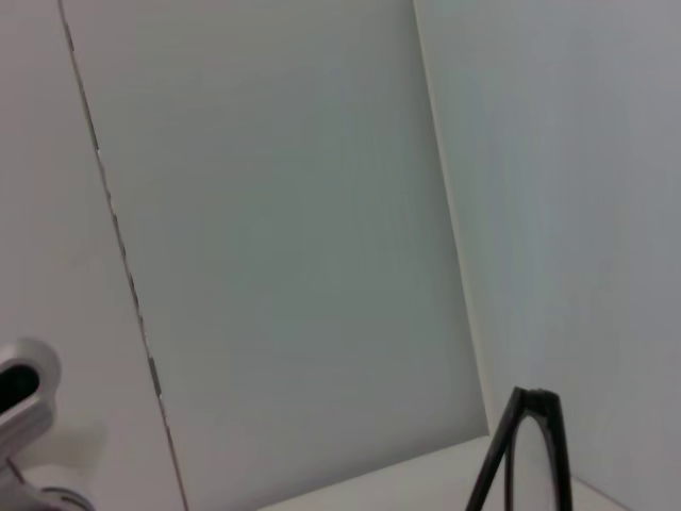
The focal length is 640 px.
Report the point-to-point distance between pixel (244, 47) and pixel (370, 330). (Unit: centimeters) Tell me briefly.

Somewhere around 35.2 cm.

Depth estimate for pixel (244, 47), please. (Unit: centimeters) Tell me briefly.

Roughly 68.2 cm.

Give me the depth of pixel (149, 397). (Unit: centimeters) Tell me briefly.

Roughly 69.9 cm.

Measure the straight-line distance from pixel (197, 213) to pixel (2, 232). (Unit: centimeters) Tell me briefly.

Around 18.5 cm.

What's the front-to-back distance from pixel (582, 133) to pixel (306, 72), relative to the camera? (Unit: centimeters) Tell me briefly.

17.1 cm behind.

